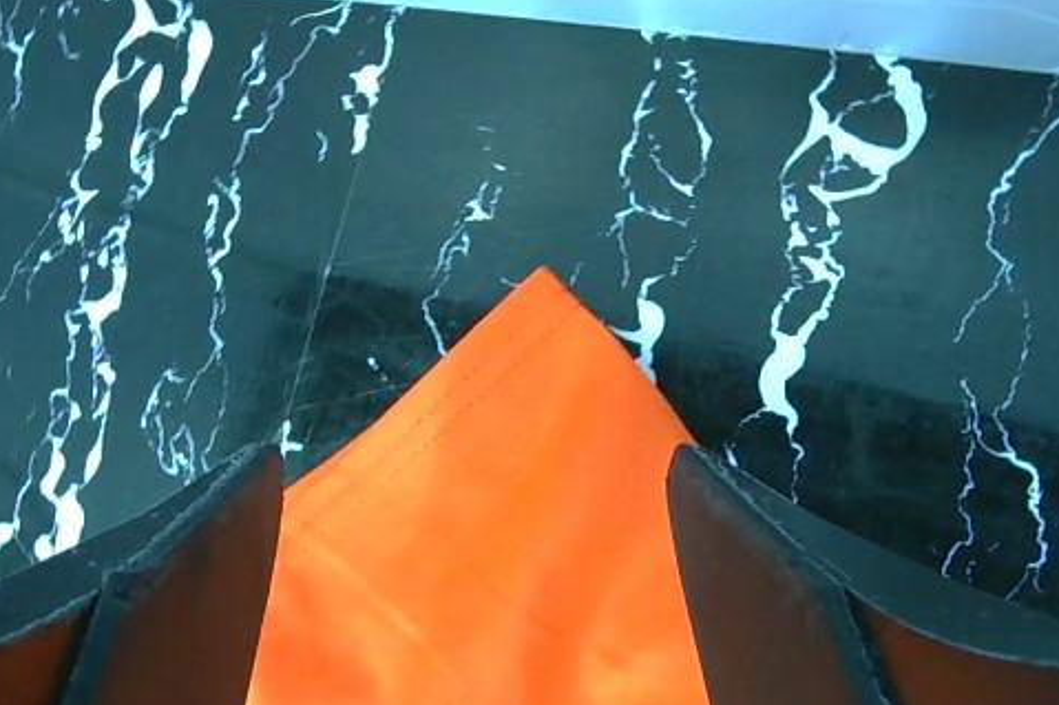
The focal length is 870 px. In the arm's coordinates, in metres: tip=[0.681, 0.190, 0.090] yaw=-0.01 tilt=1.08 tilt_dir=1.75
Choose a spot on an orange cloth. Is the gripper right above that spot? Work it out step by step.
Orange cloth: pixel (476, 703)
Where the gripper would land: (565, 479)
Error right in the picture ≈ -0.019 m
Error up in the picture ≈ -0.051 m
Picture right, in the arm's axes = (cos(yaw), sin(yaw)) = (cos(-0.01), sin(-0.01)) = (1.000, -0.010)
Picture up, in the arm's axes = (-sin(yaw), cos(yaw)) = (0.010, 1.000)
Move = error right * picture right + error up * picture up = -0.019 * (1.000, -0.010) + (-0.051) * (0.010, 1.000) = (-0.020, -0.051) m
New position = tip + move = (0.681, 0.190) + (-0.020, -0.051) = (0.661, 0.139) m
Distance to move = sqrt((-0.020)^2 + (-0.051)^2) = 0.055 m
Lined up (within 0.02 m)? 0.055 >= 0.02, so no
